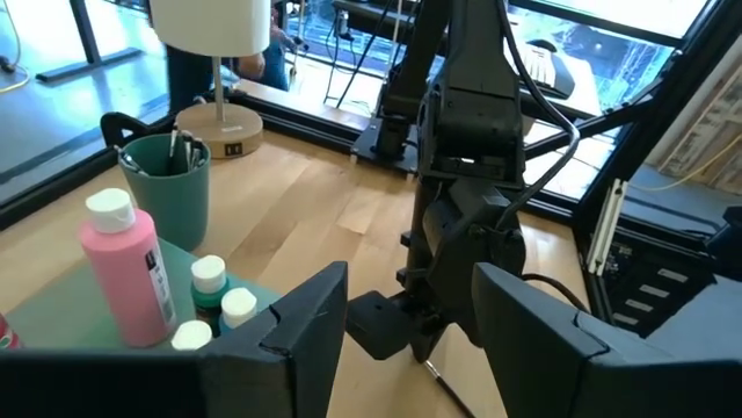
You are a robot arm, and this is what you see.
For the slowest grab of the dark teal cup, should the gripper parked at the right or left edge of the picture be used?
Answer: Right.
To get the dark teal cup centred in the shot as soon as possible, should the camera turn right or left?
Answer: Left.
Suppose a robot drags the white cap at (109, 204) a little to the left. Relative to the image, is that toward the centre or away from the centre?
Answer: Away from the centre.
